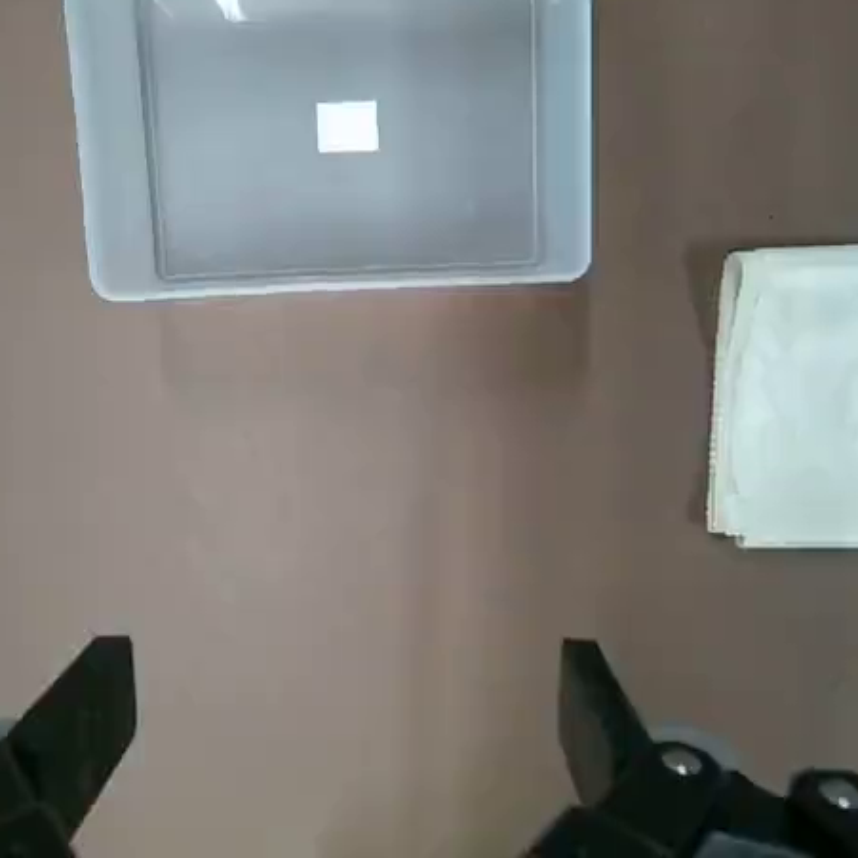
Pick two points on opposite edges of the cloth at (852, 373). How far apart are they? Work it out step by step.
True span ≈ 23.6 cm
Endpoints: (852, 246), (852, 545)
Span in the image = 545 - 246 = 299 px
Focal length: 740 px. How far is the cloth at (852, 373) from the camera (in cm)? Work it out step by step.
Depth = focal length · true span / span in the image = 740 · 23.6 / 299 = 58.4 cm
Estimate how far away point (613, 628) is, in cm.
61.4
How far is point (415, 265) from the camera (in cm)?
57.3
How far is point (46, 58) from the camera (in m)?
0.548
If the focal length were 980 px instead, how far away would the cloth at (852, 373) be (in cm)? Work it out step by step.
Depth = focal length · true span / span in the image = 980 · 23.6 / 299 = 77.4 cm
